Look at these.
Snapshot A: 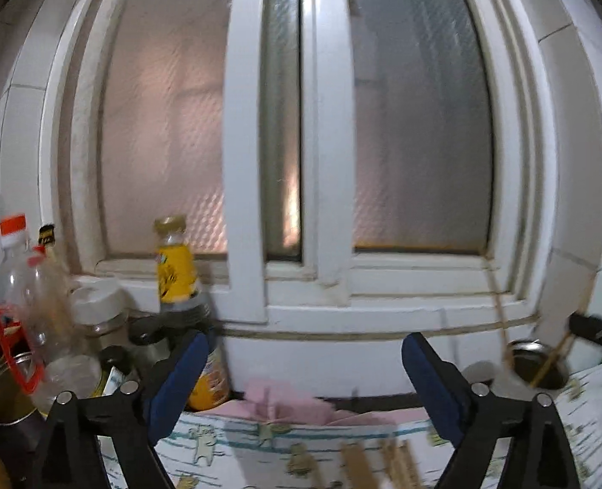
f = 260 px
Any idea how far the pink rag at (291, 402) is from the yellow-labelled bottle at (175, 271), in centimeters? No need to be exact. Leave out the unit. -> 20
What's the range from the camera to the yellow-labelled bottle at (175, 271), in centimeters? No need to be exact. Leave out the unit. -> 22
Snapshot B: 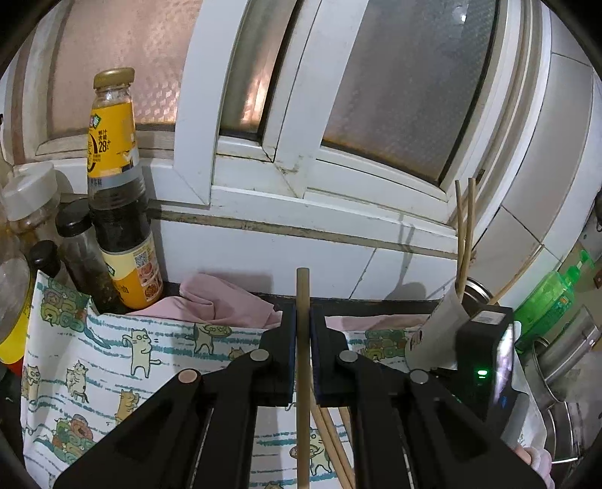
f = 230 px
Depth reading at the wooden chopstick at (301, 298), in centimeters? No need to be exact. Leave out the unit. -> 13
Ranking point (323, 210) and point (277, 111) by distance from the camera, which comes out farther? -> point (323, 210)
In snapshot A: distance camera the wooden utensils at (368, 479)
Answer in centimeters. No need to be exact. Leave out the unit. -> 17
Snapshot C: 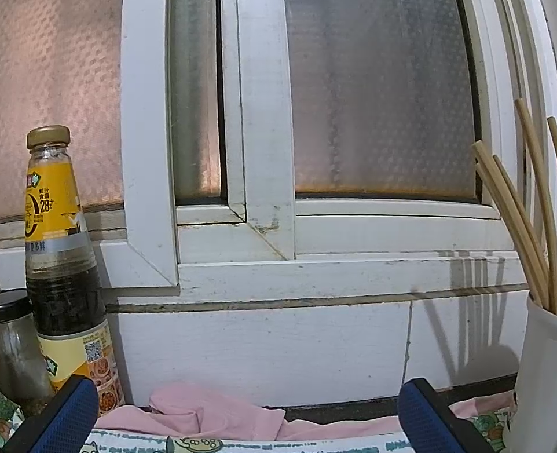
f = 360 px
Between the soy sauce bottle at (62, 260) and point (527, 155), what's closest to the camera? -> soy sauce bottle at (62, 260)
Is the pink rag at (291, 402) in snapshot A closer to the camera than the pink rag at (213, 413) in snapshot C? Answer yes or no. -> No.
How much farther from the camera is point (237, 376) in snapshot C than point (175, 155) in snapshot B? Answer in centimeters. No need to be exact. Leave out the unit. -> 10
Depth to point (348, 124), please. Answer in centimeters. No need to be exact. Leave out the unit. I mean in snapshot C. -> 36
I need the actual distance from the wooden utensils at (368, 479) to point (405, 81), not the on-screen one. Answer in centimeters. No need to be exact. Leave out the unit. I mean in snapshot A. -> 48
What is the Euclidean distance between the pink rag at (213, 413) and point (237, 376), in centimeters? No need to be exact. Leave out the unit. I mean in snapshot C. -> 5
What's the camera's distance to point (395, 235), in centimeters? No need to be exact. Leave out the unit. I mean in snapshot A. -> 35
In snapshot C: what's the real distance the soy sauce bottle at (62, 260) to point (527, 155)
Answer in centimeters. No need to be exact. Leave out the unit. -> 46
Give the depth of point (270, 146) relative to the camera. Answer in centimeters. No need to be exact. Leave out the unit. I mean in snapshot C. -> 29
